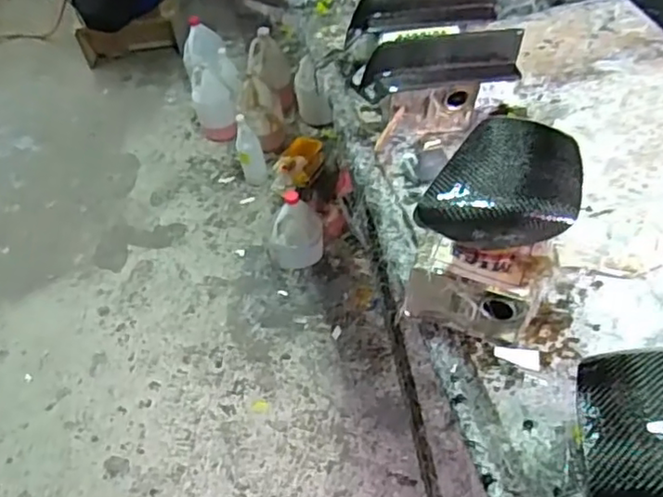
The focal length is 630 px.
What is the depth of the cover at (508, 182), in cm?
74.2
